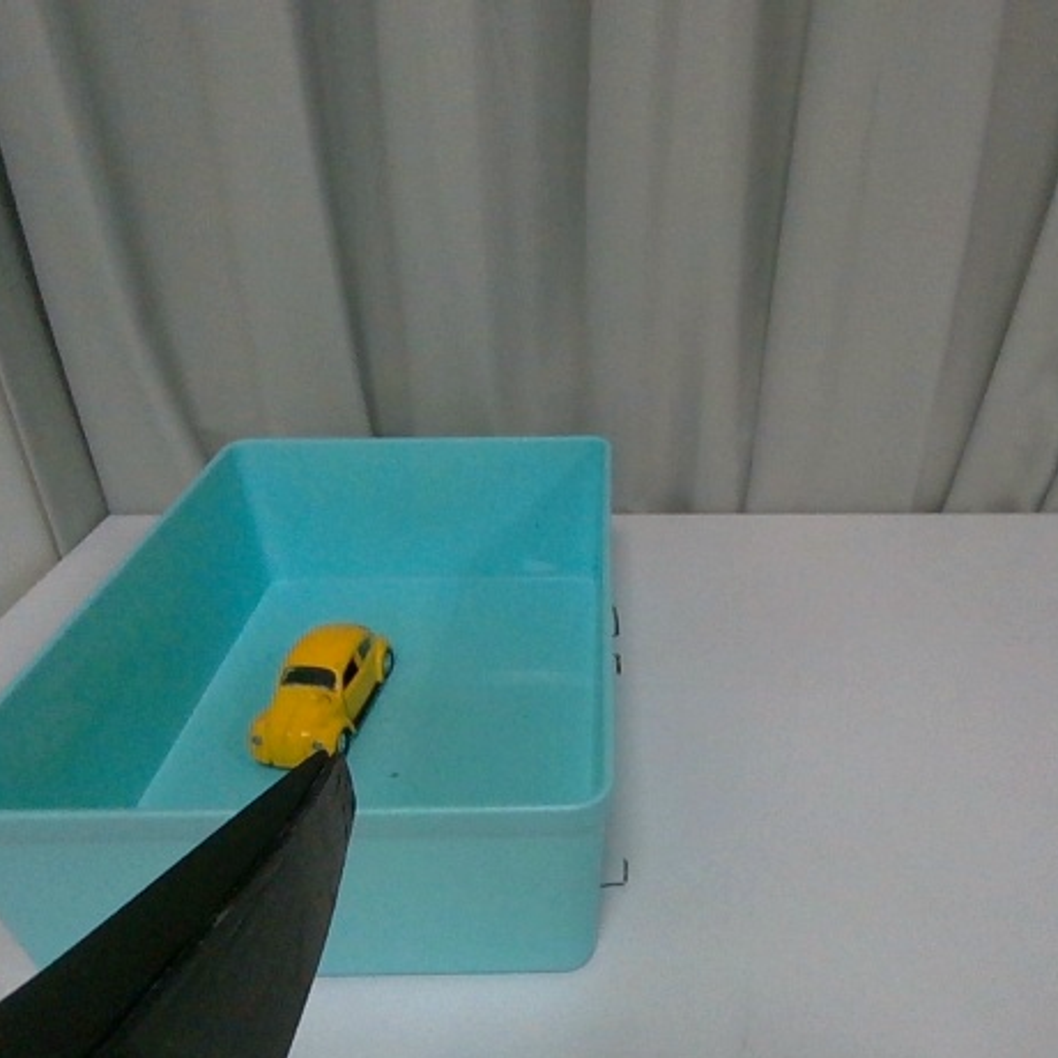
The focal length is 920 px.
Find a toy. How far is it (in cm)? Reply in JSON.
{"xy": [334, 672], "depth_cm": 45.9}
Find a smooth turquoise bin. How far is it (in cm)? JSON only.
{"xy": [456, 546], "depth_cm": 58.4}
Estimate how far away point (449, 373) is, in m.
0.603
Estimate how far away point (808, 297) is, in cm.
58.3
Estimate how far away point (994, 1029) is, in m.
0.351
